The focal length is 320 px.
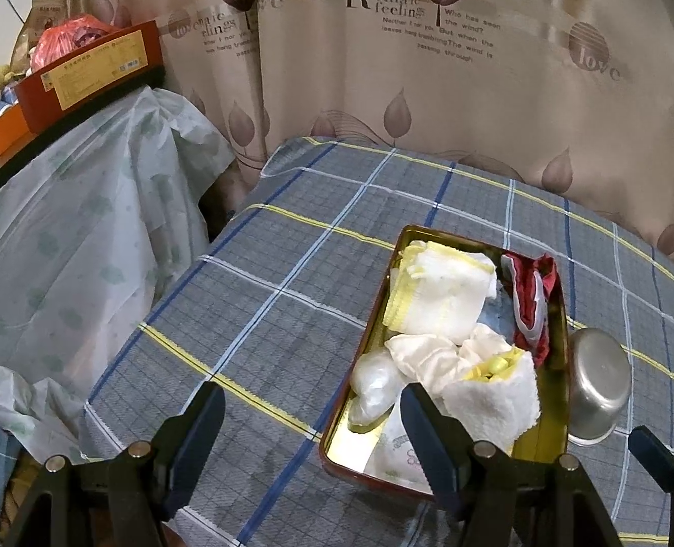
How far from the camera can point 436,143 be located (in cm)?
48.8

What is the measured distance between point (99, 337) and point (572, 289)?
90.0cm

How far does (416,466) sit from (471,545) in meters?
0.172

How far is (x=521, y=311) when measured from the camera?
215 millimetres

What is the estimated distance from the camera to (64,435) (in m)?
0.409

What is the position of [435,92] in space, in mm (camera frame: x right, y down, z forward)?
(159, -288, 421)

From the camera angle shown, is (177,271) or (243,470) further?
(177,271)

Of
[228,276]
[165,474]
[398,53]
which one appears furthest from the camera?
[398,53]

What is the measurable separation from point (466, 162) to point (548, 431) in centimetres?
43.7

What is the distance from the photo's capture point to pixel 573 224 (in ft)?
1.280

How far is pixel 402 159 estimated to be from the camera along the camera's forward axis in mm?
492

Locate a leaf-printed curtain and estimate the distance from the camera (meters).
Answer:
(419,76), 0.412 meters

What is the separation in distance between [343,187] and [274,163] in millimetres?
159

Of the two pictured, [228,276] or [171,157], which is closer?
[228,276]

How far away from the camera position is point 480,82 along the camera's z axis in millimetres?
370

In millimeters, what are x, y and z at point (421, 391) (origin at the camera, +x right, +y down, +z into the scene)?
(32, 42, 106)

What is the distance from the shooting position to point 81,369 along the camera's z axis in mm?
534

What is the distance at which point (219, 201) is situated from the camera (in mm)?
857

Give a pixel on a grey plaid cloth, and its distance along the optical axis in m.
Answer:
[296,316], 0.295 m
